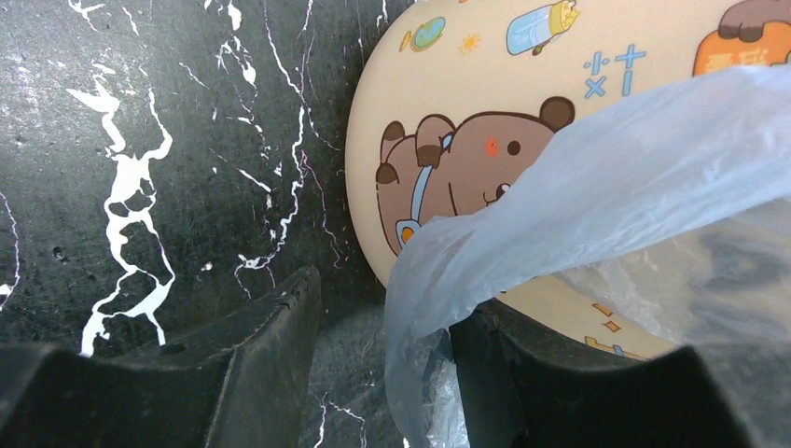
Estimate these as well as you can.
[request] distance gripper fingertips→the trash bag located at (x=658, y=170)?
[reply] Distance from the fingertips to the trash bag located at (x=658, y=170): 0.093 m.
